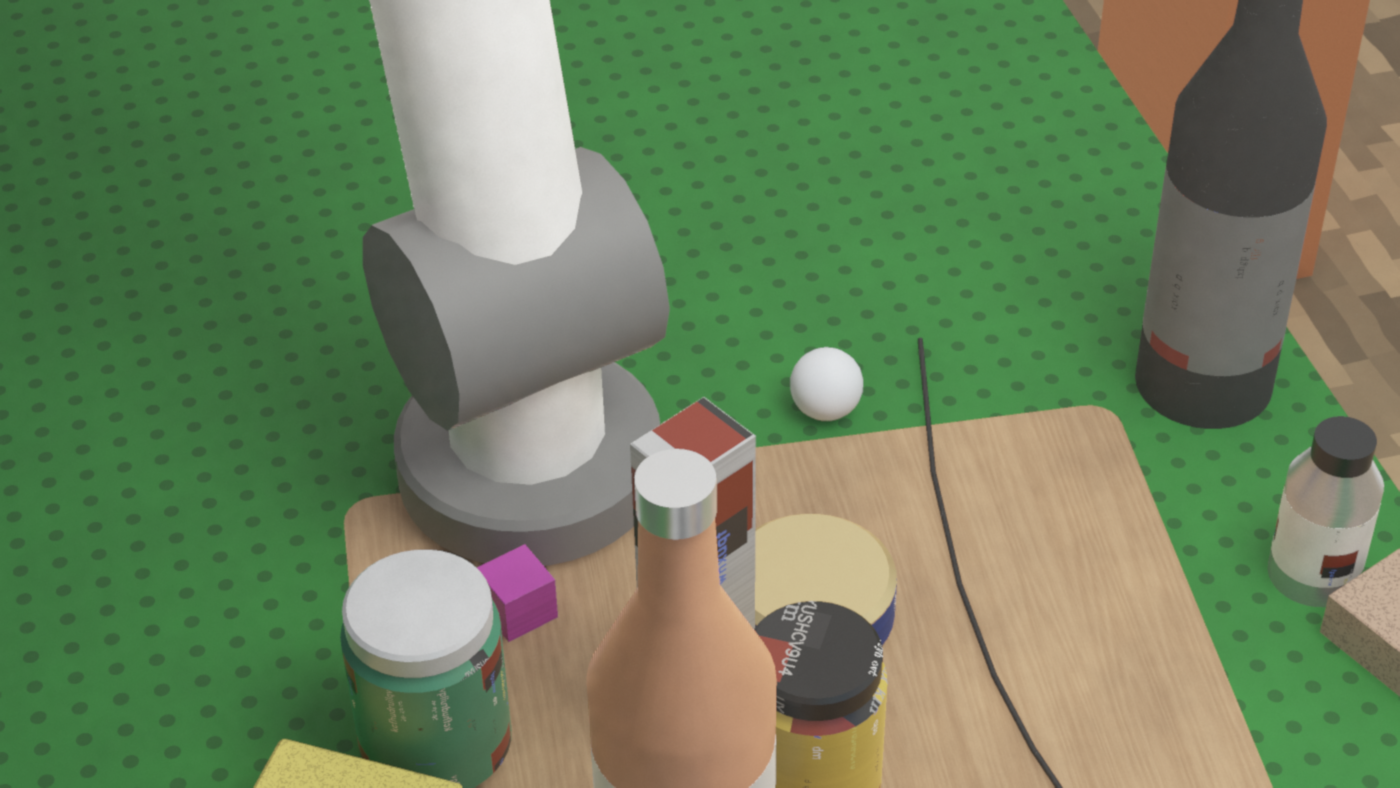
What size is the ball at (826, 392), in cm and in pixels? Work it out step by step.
True size ≈ 3.9 cm
Endpoints: (826, 348), (826, 420)
Apparent size = 420 - 348 = 72 px
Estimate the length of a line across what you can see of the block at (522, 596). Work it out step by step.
True size ≈ 4.0 cm
Endpoints: (502, 555), (538, 626)
Apparent size = sqrt((538 - 502)^2 + (626 - 555)^2) = 80 px
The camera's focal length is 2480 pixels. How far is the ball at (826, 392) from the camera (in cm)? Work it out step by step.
Depth = focal length * true size / apparent size = 2480 * 3.9 / 72 = 134.3 cm
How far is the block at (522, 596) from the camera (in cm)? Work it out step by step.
Depth = focal length * true size / apparent size = 2480 * 4.0 / 80 = 124.0 cm
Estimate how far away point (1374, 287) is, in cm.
261.0
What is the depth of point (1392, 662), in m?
1.21
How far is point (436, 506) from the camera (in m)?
1.27
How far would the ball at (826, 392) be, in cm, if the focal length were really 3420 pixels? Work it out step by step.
Depth = focal length * true size / apparent size = 3420 * 3.9 / 72 = 185.2 cm
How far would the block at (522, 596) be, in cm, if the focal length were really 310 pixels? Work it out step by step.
Depth = focal length * true size / apparent size = 310 * 4.0 / 80 = 15.5 cm
